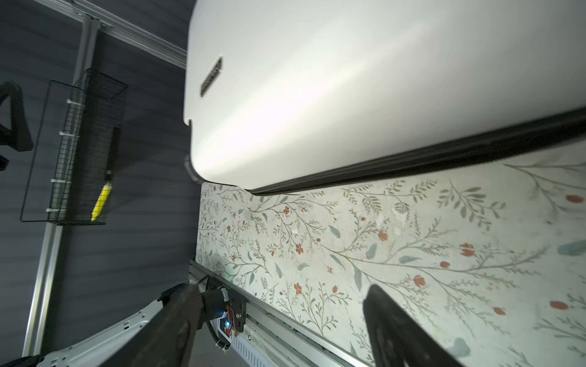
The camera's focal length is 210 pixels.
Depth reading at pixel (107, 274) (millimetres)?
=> Around 630 mm.
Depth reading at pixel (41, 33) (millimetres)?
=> Around 578 mm.
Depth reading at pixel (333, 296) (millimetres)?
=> Around 309 mm.
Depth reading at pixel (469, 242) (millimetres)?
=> Around 202 mm.
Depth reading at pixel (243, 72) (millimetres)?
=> Around 158 mm.
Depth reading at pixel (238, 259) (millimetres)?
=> Around 526 mm.
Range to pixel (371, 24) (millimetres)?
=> 89 mm, roughly.
